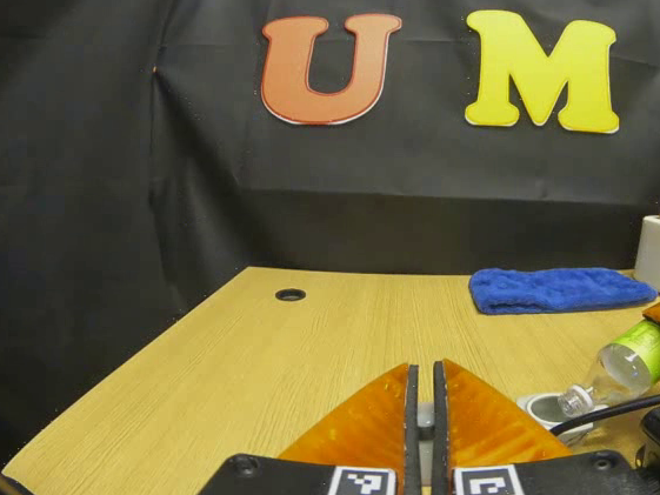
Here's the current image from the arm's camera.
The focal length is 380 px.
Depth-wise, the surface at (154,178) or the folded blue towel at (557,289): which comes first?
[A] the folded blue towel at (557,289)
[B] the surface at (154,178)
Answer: A
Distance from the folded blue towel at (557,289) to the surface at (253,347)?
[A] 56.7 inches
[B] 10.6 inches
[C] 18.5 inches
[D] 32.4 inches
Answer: C
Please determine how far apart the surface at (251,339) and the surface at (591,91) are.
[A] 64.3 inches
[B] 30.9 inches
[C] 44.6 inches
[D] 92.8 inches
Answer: B
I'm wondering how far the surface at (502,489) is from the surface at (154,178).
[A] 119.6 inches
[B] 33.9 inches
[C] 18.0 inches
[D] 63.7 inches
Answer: B
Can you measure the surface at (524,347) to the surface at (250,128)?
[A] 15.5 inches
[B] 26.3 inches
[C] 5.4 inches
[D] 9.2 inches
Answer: B
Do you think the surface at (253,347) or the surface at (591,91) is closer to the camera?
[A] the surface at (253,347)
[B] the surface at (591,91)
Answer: A
